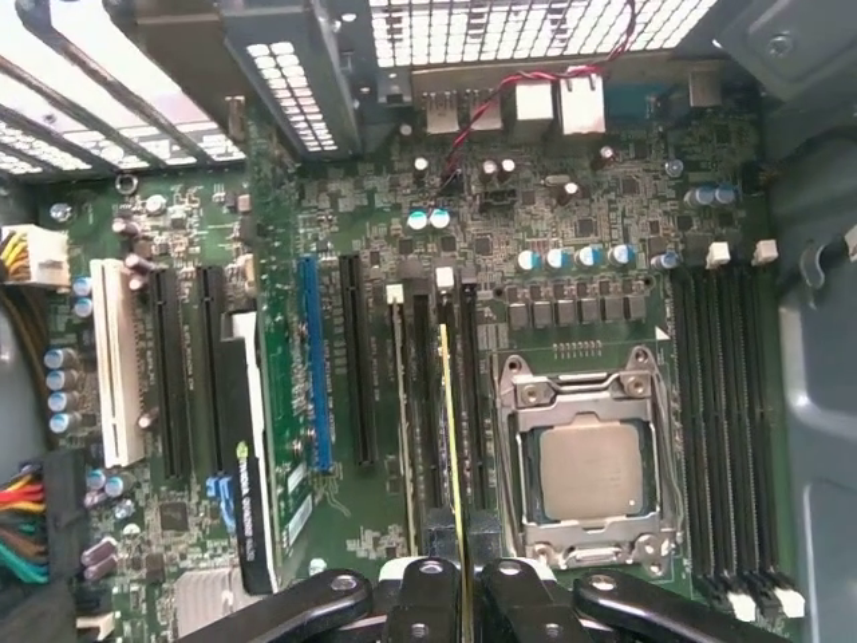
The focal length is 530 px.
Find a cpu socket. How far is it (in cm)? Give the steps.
Pixel: (591, 472)
Endpoints: (501, 471), (676, 459)
Size in the image = √((676 - 501)² + (471 - 459)²) = 175 px
Real size ≈ 7.7 cm
Distance = focal length · real size / size in the image = 530 · 7.7 / 175 = 23.3 cm
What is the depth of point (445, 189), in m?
0.232
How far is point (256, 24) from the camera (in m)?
0.128
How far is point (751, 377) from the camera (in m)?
0.231
